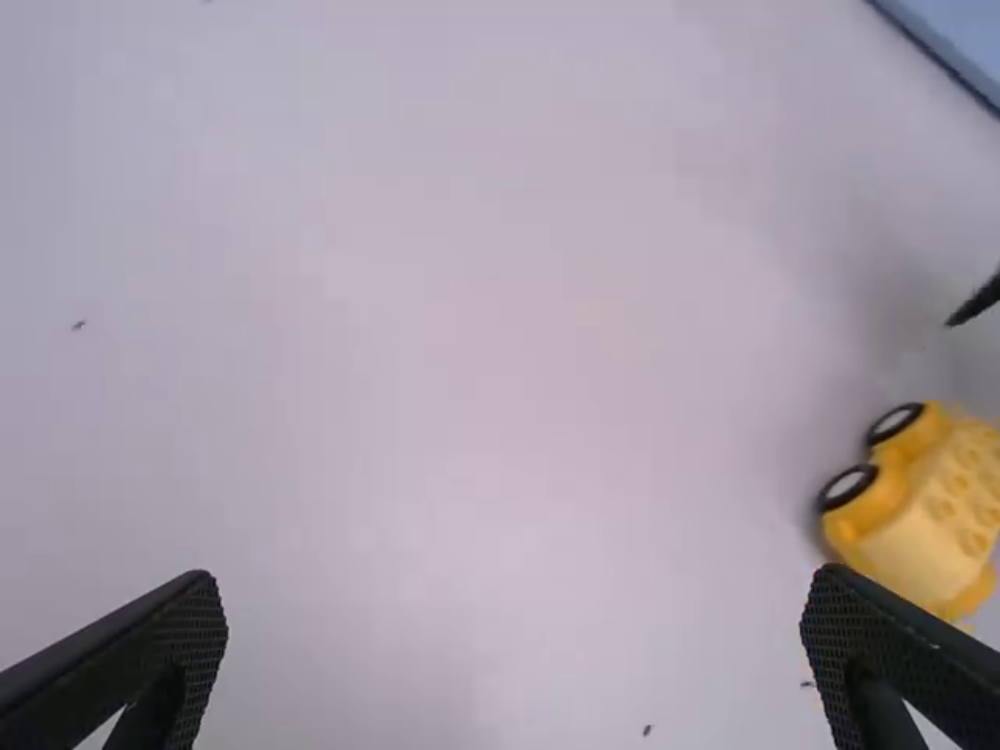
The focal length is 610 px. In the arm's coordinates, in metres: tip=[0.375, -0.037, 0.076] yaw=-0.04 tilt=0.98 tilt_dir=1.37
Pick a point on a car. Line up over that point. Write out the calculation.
Car: at (930, 507)
Going straight down, the gripper lands at: (432, 660)
Error right in the picture: about 0.177 m
Error up in the picture: about 0.052 m
Picture right, in the arm's axes = (cos(yaw), sin(yaw)) = (cos(-0.04), sin(-0.04)) = (0.999, -0.040)
Picture up, in the arm's axes = (-sin(yaw), cos(yaw)) = (0.040, 0.999)
Move = error right * picture right + error up * picture up = 0.177 * (0.999, -0.040) + 0.052 * (0.040, 0.999) = (0.179, 0.045) m
Goal = tip + move = (0.375, -0.037) + (0.179, 0.045) = (0.554, 0.008) m
Length of the move = sqrt(0.179^2 + 0.045^2) = 0.185 m
Lined up to begin with (within 0.02 m)? 0.185 >= 0.02, so no
